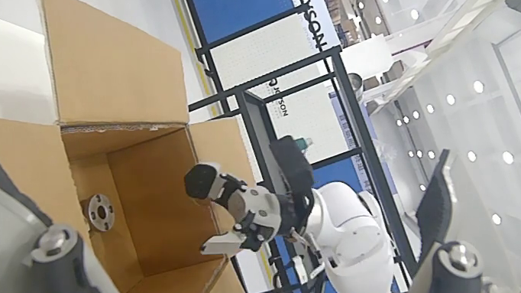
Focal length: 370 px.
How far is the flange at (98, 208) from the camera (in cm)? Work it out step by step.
True size ≈ 5.5 cm
Edge pixels: (93, 195), (107, 231)
Size in pixels = √((107 - 93)² + (231 - 195)²) = 39 px
Depth = focal length · true size / size in pixels = 370 · 5.5 / 39 = 52.2 cm
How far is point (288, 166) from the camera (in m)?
0.42
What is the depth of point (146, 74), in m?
0.47
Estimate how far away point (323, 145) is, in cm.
334.2
